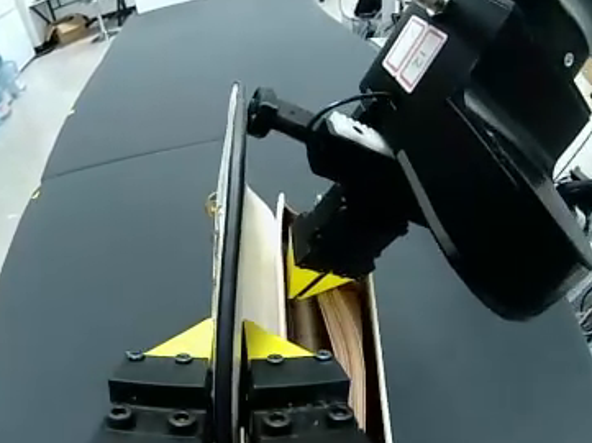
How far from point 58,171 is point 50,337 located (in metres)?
0.318

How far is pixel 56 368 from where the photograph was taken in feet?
0.899

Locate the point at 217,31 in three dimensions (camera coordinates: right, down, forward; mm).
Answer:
(-205, -539, 864)

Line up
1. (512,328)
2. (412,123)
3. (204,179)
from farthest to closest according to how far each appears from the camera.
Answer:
1. (204,179)
2. (512,328)
3. (412,123)

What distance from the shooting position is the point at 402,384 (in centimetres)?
27.9

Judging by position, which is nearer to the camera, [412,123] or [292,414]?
[292,414]

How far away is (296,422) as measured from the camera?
76mm

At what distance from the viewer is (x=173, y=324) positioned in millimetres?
319

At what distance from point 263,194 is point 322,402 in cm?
36.1

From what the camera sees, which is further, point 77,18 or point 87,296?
point 77,18

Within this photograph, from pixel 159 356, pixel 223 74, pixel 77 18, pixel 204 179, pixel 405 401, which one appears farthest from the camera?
pixel 77 18

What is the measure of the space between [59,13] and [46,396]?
5.790 meters

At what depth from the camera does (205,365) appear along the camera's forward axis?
0.282 feet

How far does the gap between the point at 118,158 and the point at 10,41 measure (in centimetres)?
455.9

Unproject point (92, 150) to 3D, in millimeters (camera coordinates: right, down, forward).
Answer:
(-347, -122, 516)

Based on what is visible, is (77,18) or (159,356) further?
(77,18)

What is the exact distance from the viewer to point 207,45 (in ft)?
2.613

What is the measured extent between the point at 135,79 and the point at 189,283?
584 millimetres

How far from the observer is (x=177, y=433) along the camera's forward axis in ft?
0.222

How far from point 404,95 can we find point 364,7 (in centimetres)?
243.8

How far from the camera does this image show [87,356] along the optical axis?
0.288 metres

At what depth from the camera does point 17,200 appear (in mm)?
1581

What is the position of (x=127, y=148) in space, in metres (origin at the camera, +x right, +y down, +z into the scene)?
(-0.275, -0.120, 0.513)
